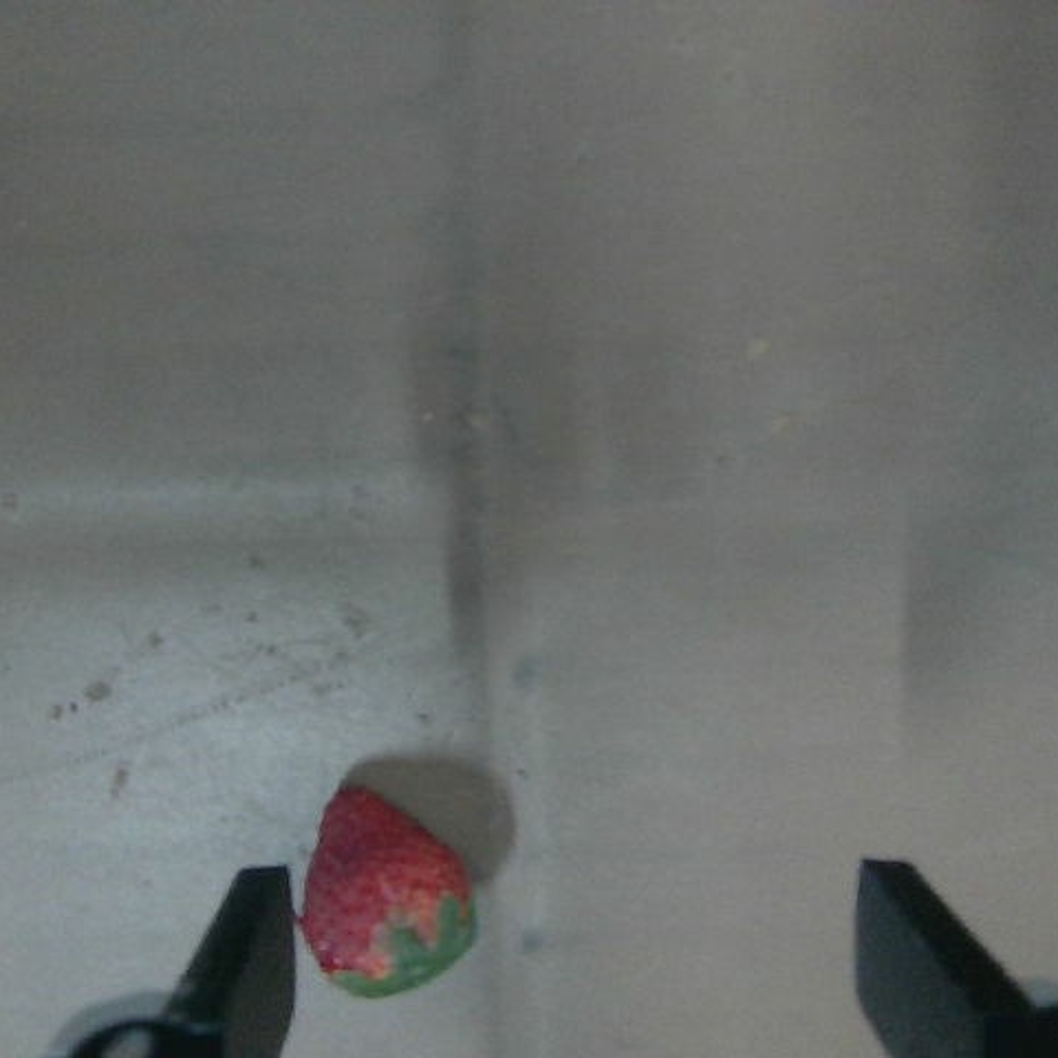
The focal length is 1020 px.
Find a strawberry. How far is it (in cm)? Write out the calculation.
Location: (382, 895)
Edges: (313, 853), (453, 963)
Span in pixels = √((453 − 313)² + (963 − 853)²) = 178 px
Real span ≈ 3.3 cm
Depth = focal length × real span / span in pixels = 1020 × 3.3 / 178 = 18.9 cm
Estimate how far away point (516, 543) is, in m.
0.188
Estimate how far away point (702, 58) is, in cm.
16.7
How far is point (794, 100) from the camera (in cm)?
16.8
